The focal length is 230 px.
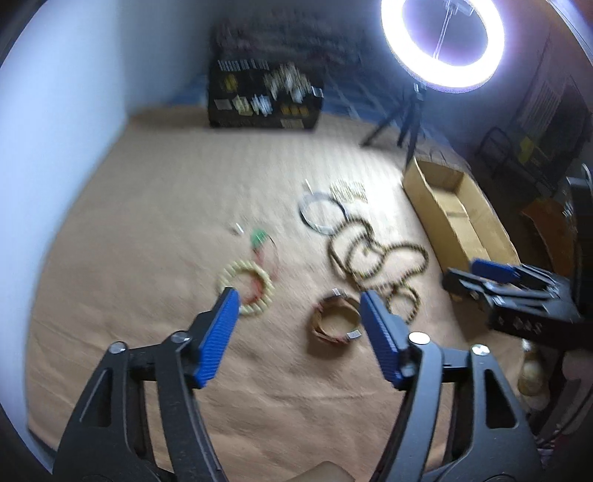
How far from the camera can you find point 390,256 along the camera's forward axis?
0.997 ft

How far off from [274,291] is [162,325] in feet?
0.44

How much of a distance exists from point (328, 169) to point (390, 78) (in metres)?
1.23

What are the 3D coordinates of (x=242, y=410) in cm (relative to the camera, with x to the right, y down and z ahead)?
(-5.3, 17.3, 16.9)

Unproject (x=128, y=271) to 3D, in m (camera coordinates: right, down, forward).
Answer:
(-0.212, 0.047, 0.227)

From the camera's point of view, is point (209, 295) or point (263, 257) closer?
point (209, 295)

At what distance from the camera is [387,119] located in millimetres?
421

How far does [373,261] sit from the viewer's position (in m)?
0.29

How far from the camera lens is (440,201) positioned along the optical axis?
39.6 cm

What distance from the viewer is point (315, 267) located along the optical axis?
27.7 cm

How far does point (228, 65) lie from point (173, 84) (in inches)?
16.47

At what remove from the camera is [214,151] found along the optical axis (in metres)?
0.38

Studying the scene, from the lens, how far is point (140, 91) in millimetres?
410

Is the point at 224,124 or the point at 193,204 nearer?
the point at 193,204

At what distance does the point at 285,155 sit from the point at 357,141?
0.19 meters

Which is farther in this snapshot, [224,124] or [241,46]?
[241,46]

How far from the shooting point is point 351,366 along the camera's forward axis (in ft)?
0.69
